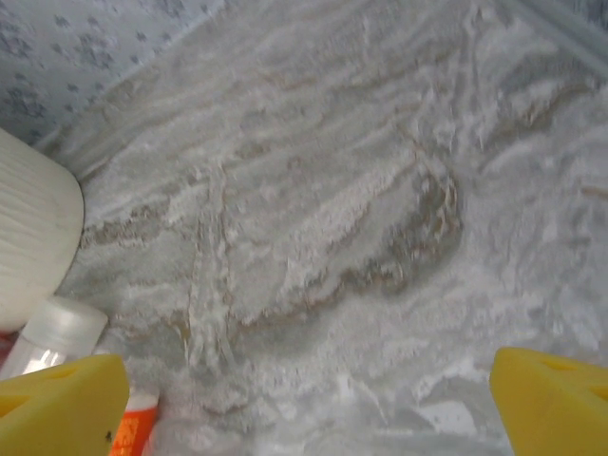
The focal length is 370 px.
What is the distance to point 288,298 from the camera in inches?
11.79

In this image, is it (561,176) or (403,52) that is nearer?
(561,176)

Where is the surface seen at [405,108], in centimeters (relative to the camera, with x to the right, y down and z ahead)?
(8.7, -10.5, 32.3)

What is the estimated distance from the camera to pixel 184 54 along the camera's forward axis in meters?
0.458

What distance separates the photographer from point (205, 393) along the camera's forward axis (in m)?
0.295

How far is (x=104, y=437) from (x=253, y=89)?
36.7cm

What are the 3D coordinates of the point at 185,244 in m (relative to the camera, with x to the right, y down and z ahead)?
(-0.114, 0.015, 0.354)

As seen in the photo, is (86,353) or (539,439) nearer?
(539,439)

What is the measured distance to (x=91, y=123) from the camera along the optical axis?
474mm

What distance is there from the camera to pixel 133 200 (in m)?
0.398

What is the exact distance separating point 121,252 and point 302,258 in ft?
0.657

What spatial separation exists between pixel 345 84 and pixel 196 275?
0.229m

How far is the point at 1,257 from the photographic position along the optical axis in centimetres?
31.5

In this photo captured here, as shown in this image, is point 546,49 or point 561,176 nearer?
point 561,176

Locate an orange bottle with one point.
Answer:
[133, 432]

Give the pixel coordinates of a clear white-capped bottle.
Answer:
(53, 332)

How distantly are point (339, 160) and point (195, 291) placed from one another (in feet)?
0.570

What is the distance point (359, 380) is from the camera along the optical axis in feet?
0.852

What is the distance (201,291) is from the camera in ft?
1.081
